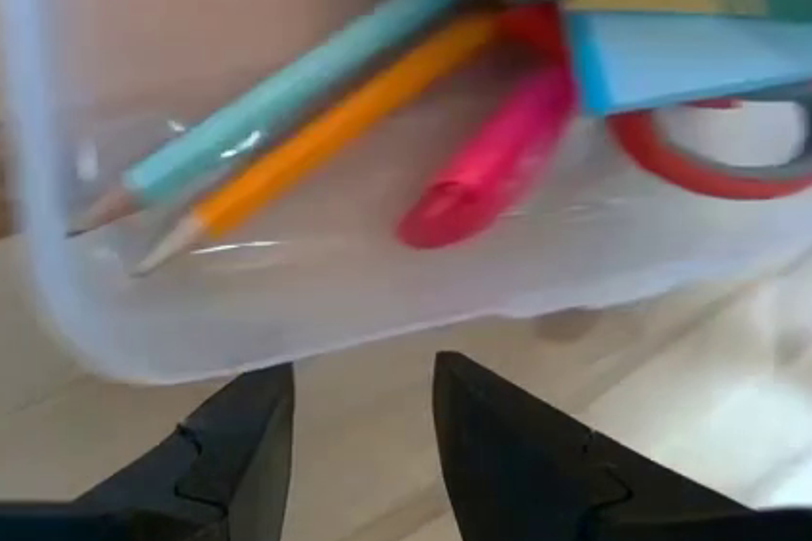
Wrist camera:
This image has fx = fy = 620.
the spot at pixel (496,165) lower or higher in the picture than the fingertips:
higher
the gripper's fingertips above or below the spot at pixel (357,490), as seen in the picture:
above
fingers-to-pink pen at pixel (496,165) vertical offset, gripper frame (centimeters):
up: 3.3
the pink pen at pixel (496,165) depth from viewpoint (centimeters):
12.5
